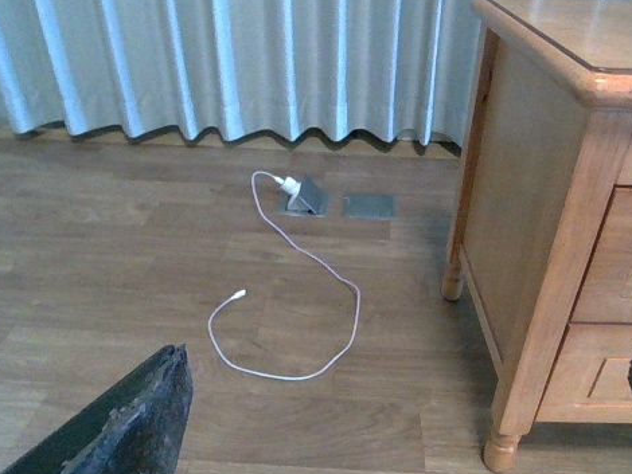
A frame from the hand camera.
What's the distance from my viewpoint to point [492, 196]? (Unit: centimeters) 70.5 centimeters, roughly.
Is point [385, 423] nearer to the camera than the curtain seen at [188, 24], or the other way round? I'd say point [385, 423].
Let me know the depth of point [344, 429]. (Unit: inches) Roughly 29.1 inches from the viewpoint.
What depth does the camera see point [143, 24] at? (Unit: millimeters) I'd say 1462 millimeters.
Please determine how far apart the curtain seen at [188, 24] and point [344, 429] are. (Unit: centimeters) About 115.6 centimeters, straight-line.
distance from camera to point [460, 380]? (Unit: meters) Roughly 0.811 meters from the viewpoint.
